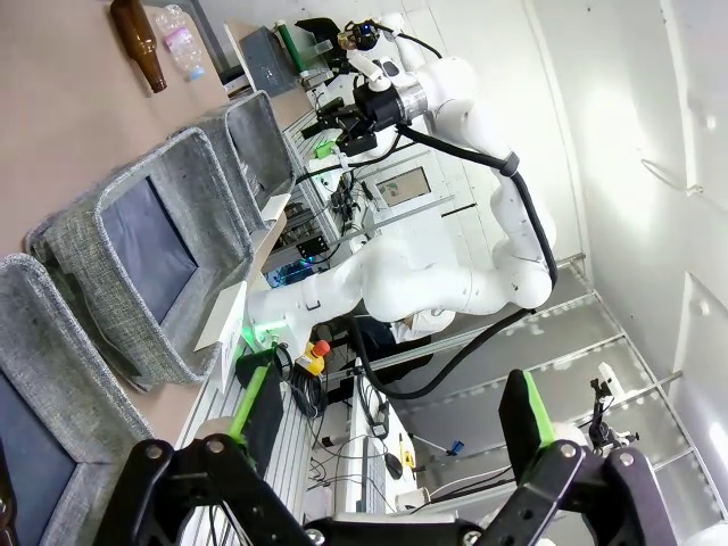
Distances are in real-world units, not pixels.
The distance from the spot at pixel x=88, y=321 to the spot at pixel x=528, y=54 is 377.5 centimetres.
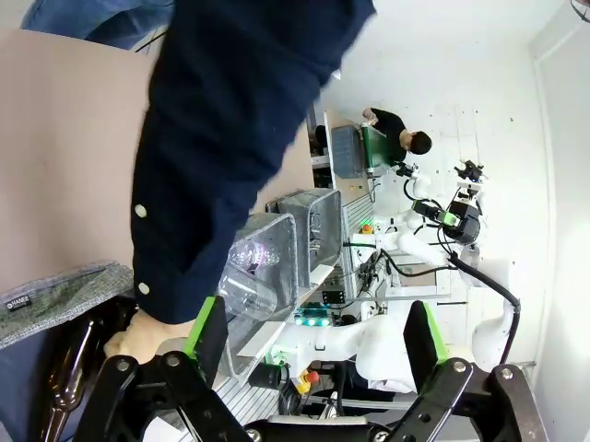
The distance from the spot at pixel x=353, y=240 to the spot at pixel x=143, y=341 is 191.7 centimetres.
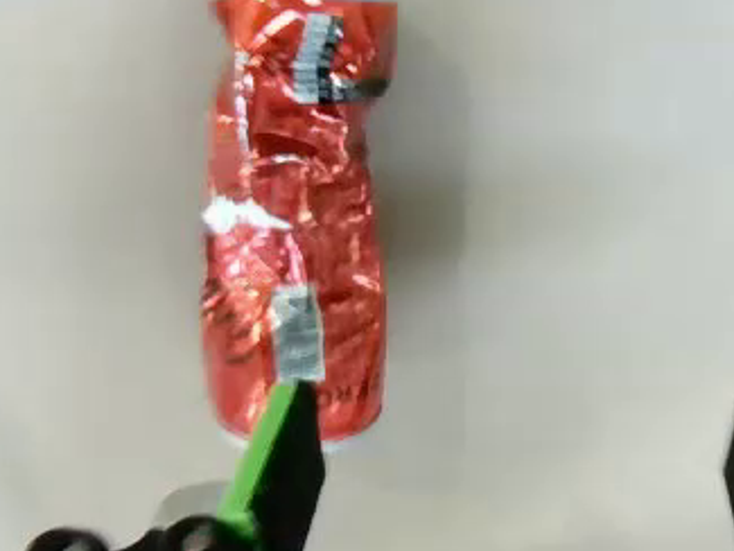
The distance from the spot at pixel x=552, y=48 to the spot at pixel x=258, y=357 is 12.2 centimetres.
